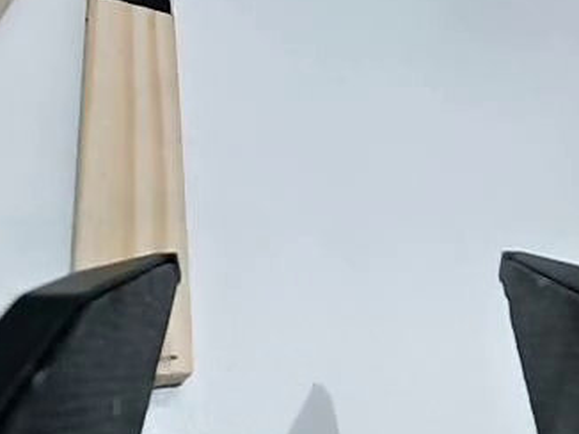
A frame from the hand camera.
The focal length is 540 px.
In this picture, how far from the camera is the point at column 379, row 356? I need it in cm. Close to 15.0 cm.
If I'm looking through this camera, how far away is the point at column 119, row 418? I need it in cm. It's about 8.2 cm away.
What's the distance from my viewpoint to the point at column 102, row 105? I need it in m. The depth is 0.154 m.
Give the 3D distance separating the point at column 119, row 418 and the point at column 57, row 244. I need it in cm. ~6.2 cm
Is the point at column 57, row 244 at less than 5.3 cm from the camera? No.
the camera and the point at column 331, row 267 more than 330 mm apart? No.
